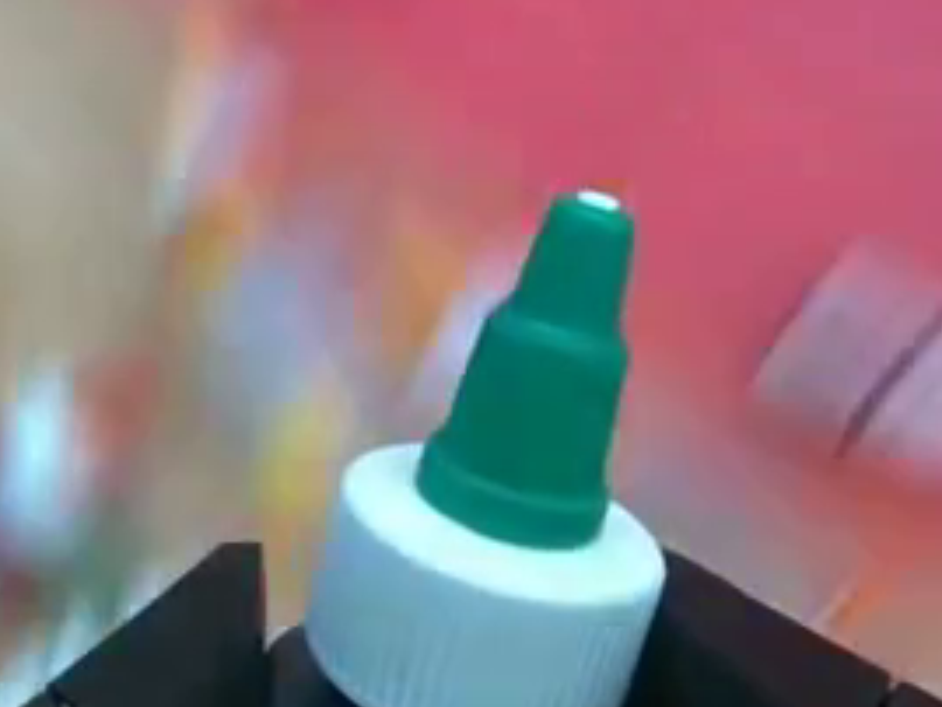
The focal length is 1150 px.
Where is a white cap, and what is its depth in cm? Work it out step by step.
Location: (474, 631)
Edge pixels: (324, 565), (636, 658)
Size in the image = sqrt((636 - 324)^2 + (658 - 565)^2) = 326 px
Actual size ≈ 2.5 cm
Depth = focal length * actual size / size in the image = 1150 * 2.5 / 326 = 8.8 cm
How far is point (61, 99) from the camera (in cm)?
30.9
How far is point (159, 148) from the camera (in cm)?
29.7
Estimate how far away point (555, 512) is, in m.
0.086
